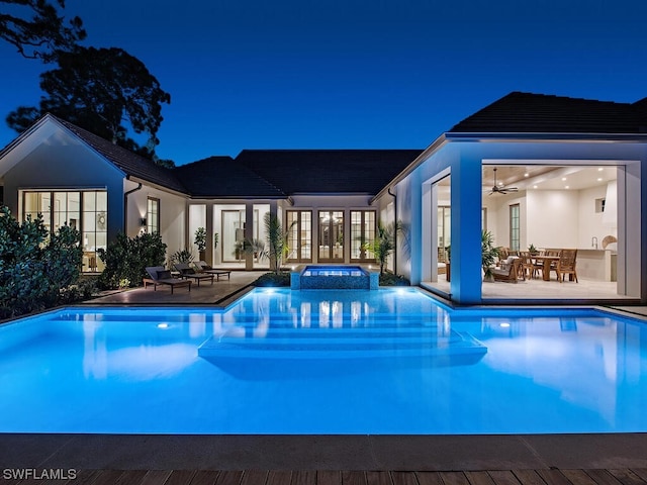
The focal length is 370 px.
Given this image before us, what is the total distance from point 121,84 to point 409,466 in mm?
33287

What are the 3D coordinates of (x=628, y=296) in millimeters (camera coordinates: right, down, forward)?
(7529, 1336, 9180)

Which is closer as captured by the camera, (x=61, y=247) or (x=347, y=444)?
(x=347, y=444)

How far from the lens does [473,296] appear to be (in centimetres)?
892

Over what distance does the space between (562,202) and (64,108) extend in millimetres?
31043

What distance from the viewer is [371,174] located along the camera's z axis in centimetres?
2023

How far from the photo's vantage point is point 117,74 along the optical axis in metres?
28.2

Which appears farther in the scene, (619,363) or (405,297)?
(405,297)

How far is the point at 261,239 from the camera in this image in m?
18.5

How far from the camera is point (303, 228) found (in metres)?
19.3

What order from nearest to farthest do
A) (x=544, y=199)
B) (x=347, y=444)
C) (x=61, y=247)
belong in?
(x=347, y=444)
(x=61, y=247)
(x=544, y=199)

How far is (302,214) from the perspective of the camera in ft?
63.3

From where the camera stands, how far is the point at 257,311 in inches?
342

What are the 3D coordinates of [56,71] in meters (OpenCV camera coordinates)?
(-18.44, -11.82, 25.62)

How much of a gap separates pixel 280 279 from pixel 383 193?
21.5ft

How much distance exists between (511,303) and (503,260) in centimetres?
539

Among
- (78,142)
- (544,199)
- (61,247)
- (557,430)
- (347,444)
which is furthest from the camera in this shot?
(544,199)

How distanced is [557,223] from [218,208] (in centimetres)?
1523

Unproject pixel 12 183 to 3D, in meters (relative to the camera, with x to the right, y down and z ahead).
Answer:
(-10.95, -2.08, 13.09)

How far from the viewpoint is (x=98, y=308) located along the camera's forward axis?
28.7 ft

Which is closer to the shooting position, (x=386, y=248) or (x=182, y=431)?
(x=182, y=431)

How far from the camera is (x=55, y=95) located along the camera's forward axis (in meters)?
26.0

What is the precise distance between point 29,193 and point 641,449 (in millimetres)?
17138
